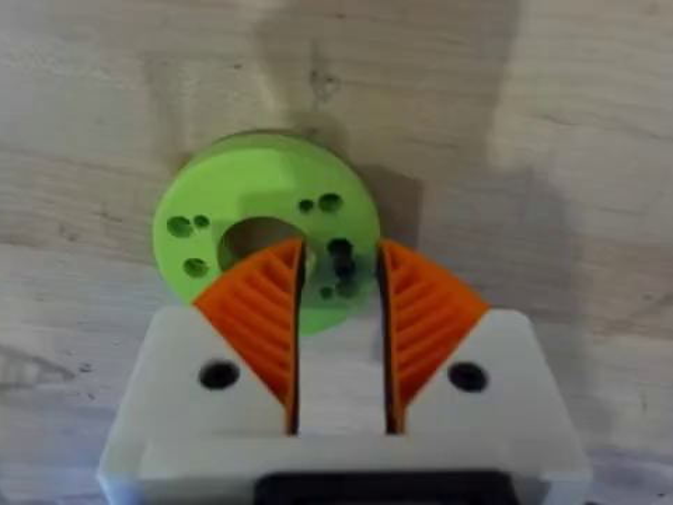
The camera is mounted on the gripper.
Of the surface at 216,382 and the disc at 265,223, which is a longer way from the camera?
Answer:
disc at 265,223
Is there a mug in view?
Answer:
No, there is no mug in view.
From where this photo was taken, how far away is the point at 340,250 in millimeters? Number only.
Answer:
199
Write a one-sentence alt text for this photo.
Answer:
A gripper reaches over a lime green piece with several holes, lying on a pale wooden surface.
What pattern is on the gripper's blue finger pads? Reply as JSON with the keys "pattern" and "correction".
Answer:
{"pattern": "ridges", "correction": "The finger pads are orange, not blue."}
